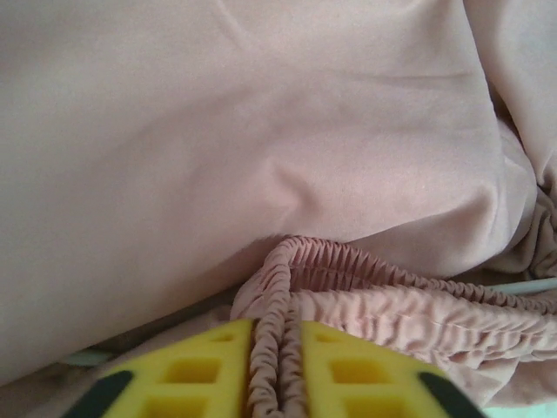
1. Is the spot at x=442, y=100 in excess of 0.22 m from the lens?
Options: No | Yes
No
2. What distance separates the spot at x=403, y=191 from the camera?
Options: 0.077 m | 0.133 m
0.133 m
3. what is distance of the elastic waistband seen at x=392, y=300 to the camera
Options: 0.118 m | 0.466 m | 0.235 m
0.118 m
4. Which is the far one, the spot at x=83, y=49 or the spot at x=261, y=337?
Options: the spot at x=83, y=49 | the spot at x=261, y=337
the spot at x=83, y=49
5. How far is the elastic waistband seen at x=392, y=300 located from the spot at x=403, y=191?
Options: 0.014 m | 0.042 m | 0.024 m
0.042 m
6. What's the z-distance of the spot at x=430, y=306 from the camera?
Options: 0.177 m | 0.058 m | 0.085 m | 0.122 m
0.122 m
